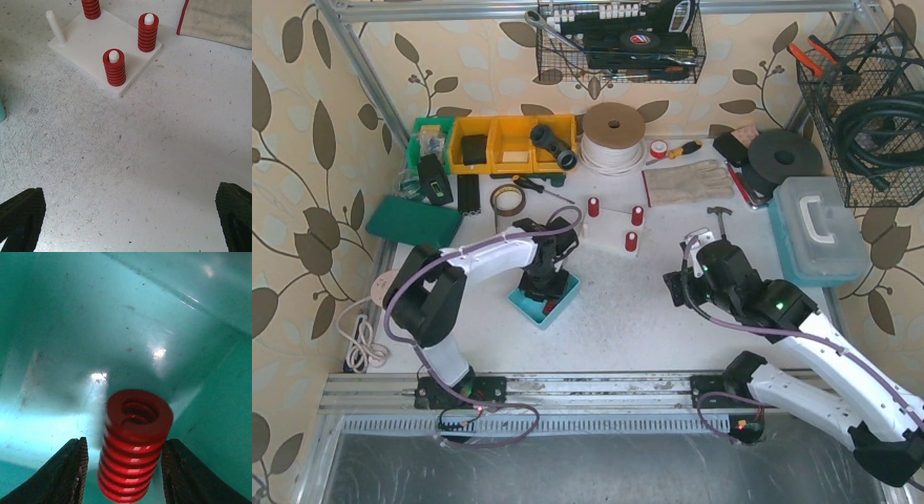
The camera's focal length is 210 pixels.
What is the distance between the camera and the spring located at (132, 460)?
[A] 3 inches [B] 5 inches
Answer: [A]
